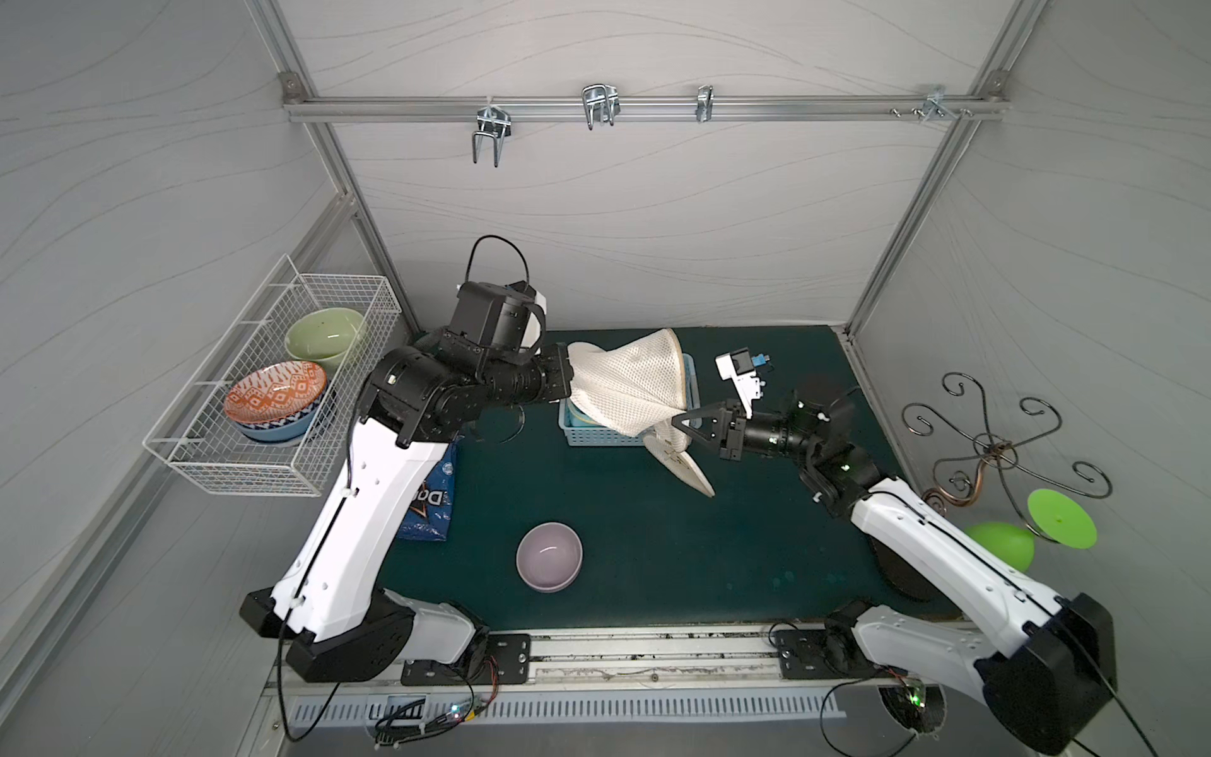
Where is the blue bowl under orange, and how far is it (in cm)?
(298, 425), 58.5 cm
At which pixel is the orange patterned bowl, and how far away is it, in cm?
(298, 384), 65.9 cm
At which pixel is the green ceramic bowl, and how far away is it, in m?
(323, 335), 0.754 m
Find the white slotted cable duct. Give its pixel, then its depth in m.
(613, 705), 0.715 m
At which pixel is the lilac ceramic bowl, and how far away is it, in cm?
(550, 556), 85.4 cm
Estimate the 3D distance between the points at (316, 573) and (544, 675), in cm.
50.0
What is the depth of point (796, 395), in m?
0.571
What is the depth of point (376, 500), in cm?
37.6
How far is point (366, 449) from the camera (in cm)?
38.7
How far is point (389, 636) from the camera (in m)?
0.429
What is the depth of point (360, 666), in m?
0.406
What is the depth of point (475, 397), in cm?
41.5
